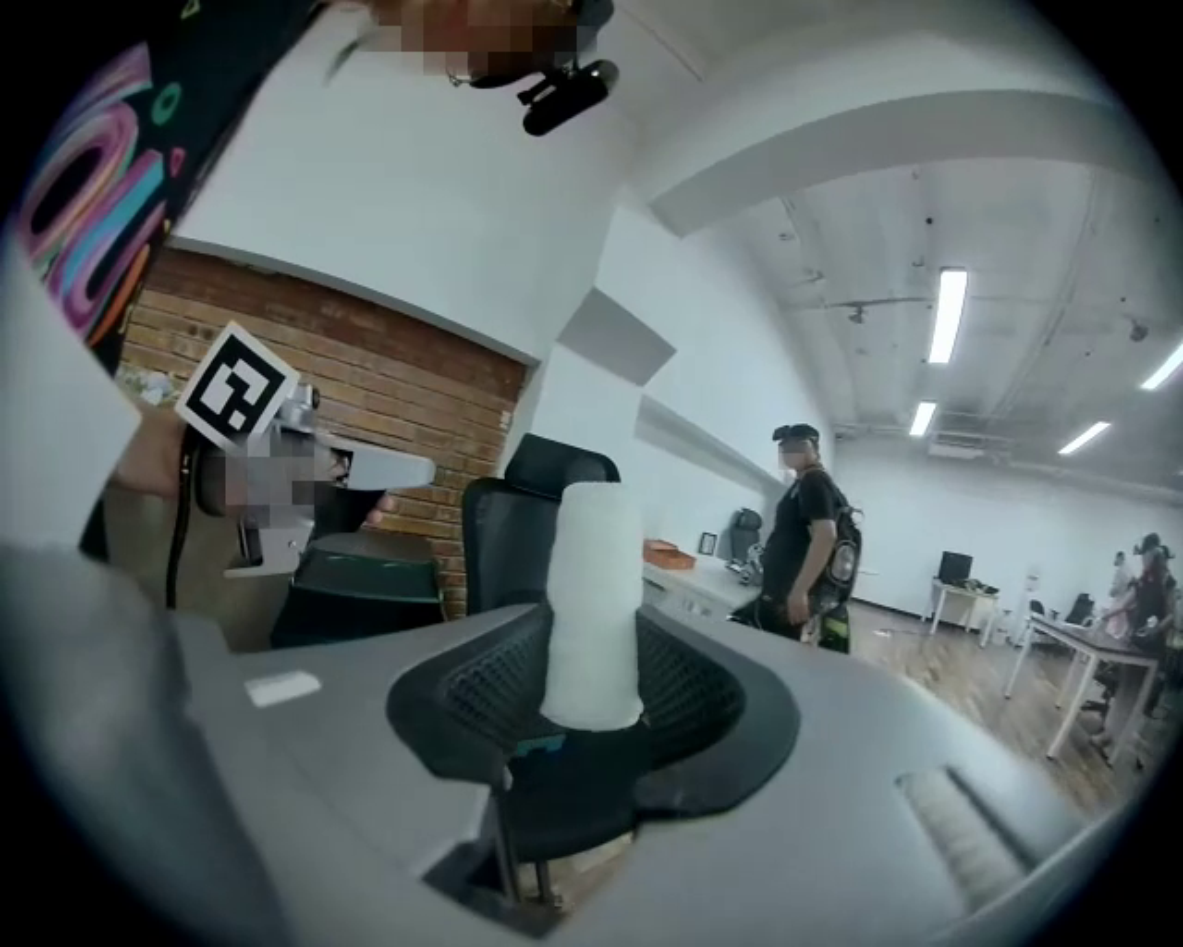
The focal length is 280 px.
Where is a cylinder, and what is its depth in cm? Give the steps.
Position in the image: (596, 594)
Edge pixels: (549, 607), (638, 607)
Size in pixels = 638 - 549 = 89 px
True size ≈ 3.5 cm
Distance = focal length × true size / size in pixels = 280 × 3.5 / 89 = 11.0 cm
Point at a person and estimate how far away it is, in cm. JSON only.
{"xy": [808, 539], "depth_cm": 97.5}
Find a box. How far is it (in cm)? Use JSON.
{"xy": [363, 578], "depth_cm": 37.5}
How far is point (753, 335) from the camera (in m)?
1.77
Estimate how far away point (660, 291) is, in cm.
87.3
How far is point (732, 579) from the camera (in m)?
1.29
